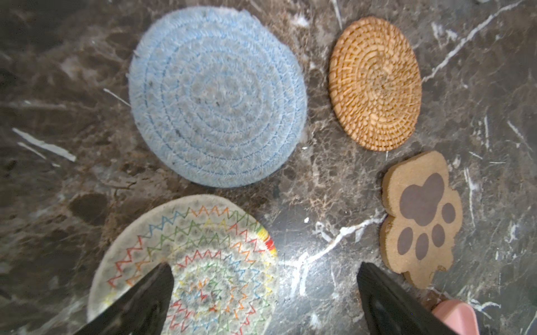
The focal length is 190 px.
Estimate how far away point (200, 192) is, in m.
0.12
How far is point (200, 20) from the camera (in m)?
0.11
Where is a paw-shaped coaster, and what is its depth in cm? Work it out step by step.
Pixel: (422, 225)
Opposite edges: (418, 287), (424, 153)
Size in pixels = √((424 − 418)² + (287 − 153)²) = 134 px
Physical size ≈ 12.2 cm
Depth = focal length × physical size / size in pixels = 190 × 12.2 / 134 = 17.3 cm
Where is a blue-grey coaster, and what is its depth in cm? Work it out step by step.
Pixel: (217, 88)
Opposite edges: (159, 158), (272, 34)
Size in pixels = √((272 − 159)² + (158 − 34)²) = 168 px
Physical size ≈ 10.4 cm
Depth = focal length × physical size / size in pixels = 190 × 10.4 / 168 = 11.8 cm
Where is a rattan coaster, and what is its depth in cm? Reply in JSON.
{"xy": [373, 79], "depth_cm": 16.1}
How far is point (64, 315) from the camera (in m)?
0.10
